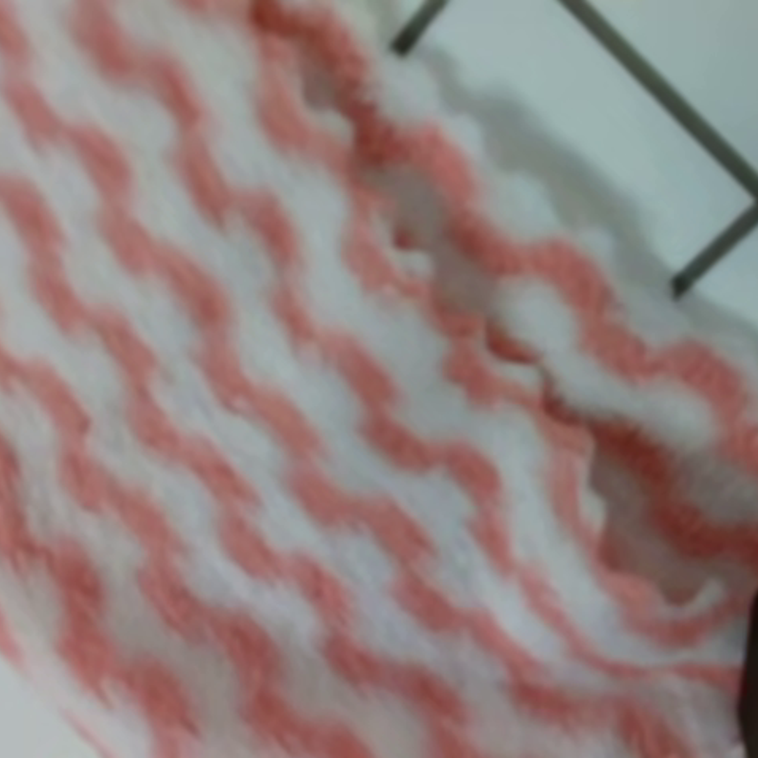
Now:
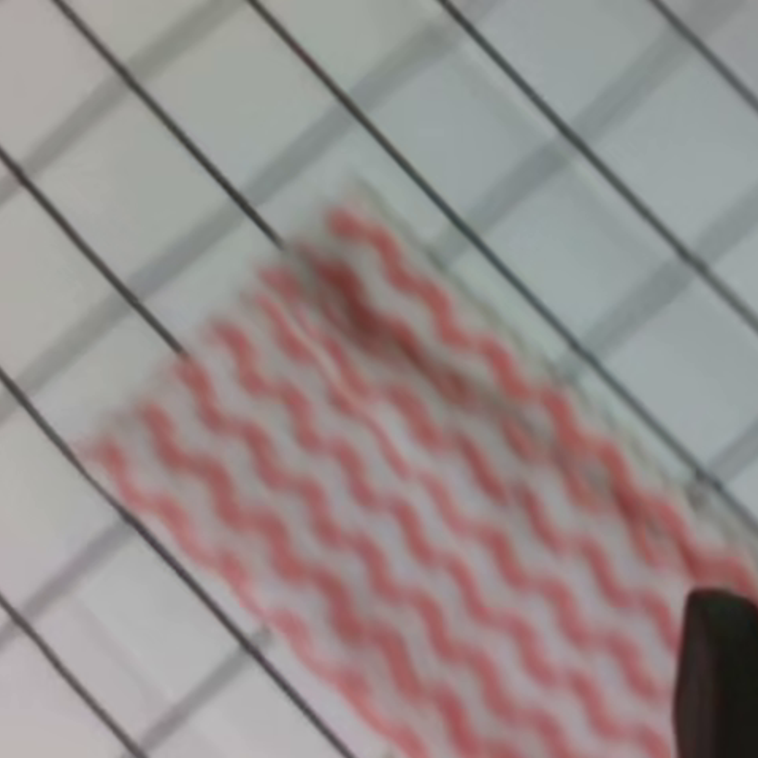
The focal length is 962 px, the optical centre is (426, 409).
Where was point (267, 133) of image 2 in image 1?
out of view
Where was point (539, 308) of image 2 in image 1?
out of view
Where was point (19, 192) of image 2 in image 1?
out of view
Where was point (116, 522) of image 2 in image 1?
out of view
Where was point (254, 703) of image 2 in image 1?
out of view
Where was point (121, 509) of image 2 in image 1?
out of view
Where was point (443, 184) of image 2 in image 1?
out of view
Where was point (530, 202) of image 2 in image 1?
out of view
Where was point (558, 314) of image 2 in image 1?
out of view
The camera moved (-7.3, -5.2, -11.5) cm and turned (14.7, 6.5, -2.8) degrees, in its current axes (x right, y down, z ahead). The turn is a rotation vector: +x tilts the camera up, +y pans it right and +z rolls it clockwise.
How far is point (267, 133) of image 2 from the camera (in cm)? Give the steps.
Match in image 1: out of view, so can't triangulate
Estimated depth ~ 25.0 cm
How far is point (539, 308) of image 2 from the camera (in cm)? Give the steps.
Match in image 1: out of view, so can't triangulate
Estimated depth ~ 24.3 cm
